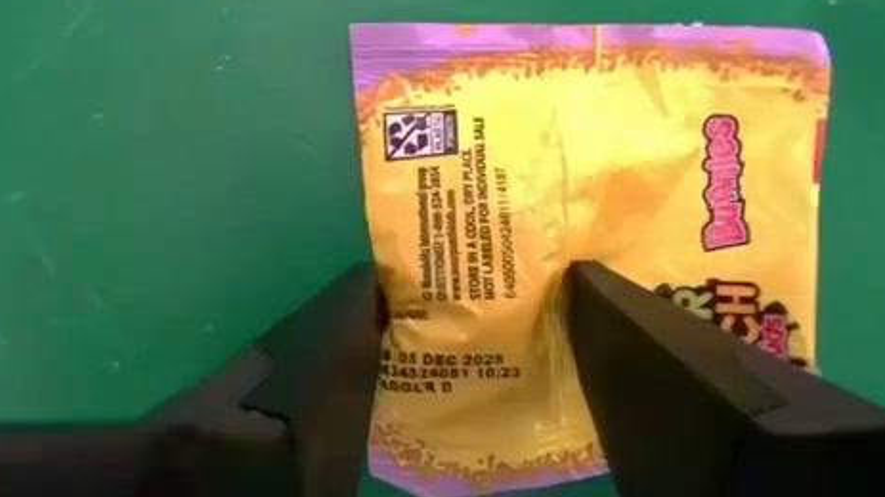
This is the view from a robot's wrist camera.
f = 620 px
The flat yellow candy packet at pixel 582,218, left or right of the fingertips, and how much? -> 19 mm to the right
